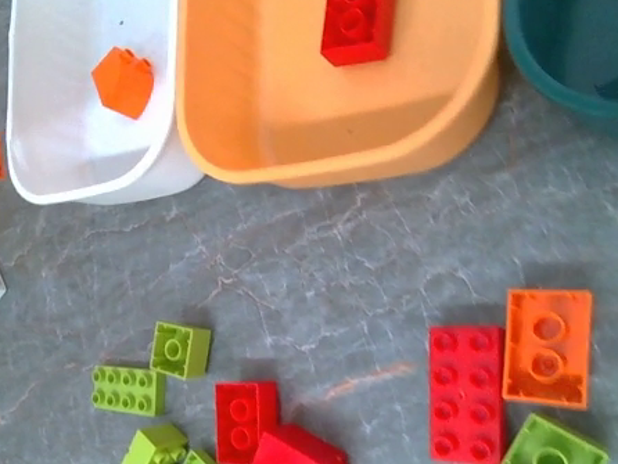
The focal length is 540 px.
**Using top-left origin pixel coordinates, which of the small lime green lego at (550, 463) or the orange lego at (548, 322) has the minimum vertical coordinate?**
The orange lego.

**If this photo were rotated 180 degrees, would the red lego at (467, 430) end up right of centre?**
No.

